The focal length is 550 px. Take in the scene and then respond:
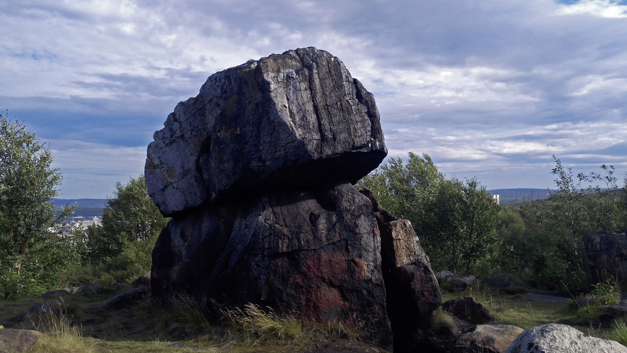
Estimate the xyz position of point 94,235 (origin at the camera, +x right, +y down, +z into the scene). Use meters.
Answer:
(-12.29, 3.30, 30.30)

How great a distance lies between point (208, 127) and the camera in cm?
1125

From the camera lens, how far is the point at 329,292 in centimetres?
989

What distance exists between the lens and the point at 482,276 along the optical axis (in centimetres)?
2032

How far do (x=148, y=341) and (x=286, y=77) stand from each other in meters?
5.48

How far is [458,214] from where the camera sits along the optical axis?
21156mm

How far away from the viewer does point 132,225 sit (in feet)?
93.5

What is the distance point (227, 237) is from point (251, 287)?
1.87 metres

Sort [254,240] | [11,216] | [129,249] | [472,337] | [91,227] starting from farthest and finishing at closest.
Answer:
[91,227] → [129,249] → [11,216] → [254,240] → [472,337]

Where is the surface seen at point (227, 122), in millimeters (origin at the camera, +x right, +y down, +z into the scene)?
(-1655, -1033, 10638)

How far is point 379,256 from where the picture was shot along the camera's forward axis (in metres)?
10.4

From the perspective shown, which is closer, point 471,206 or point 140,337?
point 140,337

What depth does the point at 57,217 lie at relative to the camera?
19507 millimetres

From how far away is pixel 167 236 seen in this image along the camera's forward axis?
12.4 meters

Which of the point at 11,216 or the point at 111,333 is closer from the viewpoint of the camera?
the point at 111,333

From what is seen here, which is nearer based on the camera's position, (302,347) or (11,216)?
(302,347)

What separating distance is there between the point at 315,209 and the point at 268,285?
5.83 ft

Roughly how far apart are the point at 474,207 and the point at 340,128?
40.2ft

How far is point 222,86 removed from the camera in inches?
437

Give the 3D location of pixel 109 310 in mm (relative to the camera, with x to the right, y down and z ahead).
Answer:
(-4978, 3258, 13155)

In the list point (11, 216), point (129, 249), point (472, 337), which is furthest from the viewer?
point (129, 249)

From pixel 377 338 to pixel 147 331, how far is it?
4.53m

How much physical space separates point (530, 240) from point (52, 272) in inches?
700
